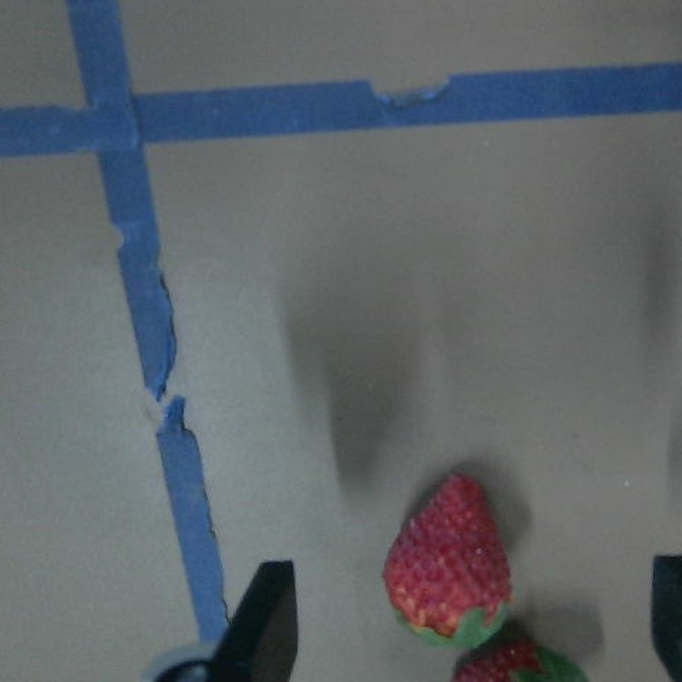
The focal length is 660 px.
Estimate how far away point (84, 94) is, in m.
0.136
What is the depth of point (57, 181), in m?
0.142
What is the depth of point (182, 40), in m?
0.134
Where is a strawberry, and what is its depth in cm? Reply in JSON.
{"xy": [444, 568], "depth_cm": 15.4}
